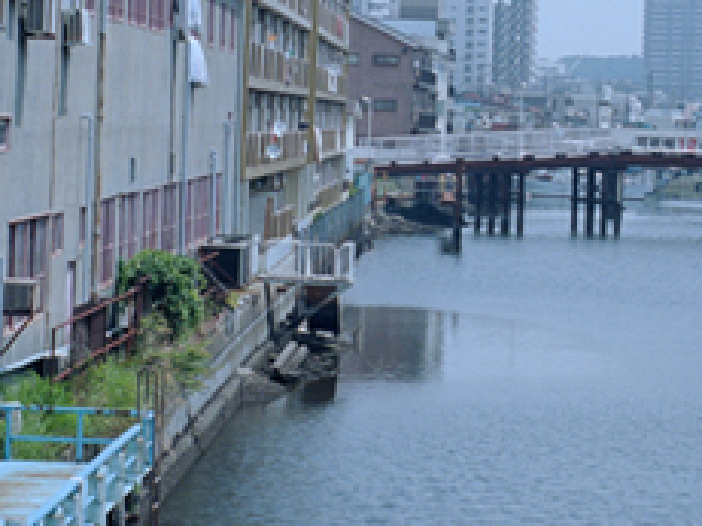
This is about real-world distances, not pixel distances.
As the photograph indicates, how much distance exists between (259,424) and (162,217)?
16.9ft

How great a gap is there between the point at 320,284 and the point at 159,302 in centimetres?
1075

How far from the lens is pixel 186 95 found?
119 feet

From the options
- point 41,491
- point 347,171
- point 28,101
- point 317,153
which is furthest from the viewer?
point 347,171

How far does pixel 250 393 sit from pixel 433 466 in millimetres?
6487

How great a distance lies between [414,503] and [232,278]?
13.6 metres

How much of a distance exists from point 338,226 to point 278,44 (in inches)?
733

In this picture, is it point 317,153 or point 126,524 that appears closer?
point 126,524

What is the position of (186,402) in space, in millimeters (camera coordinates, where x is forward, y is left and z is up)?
(27646, 2541, -2160)

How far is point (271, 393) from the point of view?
34893mm

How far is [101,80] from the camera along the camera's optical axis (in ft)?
91.8

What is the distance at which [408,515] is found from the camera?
2524 cm

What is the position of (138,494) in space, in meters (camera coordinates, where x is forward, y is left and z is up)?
(18.96, 2.25, -2.44)

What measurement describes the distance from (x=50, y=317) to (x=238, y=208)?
2023 centimetres

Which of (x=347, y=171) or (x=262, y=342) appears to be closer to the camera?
(x=262, y=342)

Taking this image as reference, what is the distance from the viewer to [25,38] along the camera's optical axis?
76.3ft

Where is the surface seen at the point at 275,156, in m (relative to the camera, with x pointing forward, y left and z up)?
(50.37, 2.17, 3.06)

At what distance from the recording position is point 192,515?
24637 mm

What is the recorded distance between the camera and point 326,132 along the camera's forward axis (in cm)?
6790

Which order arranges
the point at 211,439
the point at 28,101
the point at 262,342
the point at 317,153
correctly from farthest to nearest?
the point at 317,153, the point at 262,342, the point at 211,439, the point at 28,101

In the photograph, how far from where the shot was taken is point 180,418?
27016mm

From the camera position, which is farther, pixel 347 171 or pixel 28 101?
pixel 347 171

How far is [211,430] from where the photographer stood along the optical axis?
29886 mm
